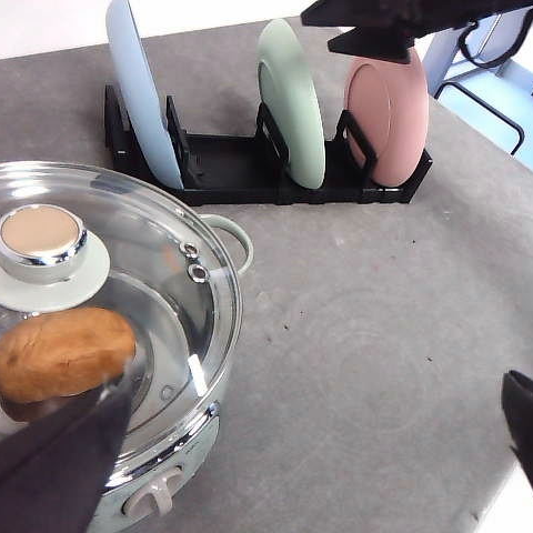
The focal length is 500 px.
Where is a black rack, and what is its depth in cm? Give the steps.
Position in the image: (225, 169)
Edge pixels: (260, 202), (269, 112)
Size in pixels = √((269 − 260)² + (202 − 112)²) = 90 px
True size ≈ 11.6 cm
Distance from the camera = focal length × true size ÷ size in pixels = 500 × 11.6 ÷ 90 = 64.4 cm
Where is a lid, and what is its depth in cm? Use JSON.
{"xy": [147, 285], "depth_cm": 45.8}
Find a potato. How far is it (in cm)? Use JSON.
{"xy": [58, 354], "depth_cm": 34.2}
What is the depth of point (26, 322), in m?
0.353
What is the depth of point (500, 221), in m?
0.803
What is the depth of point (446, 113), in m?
0.999
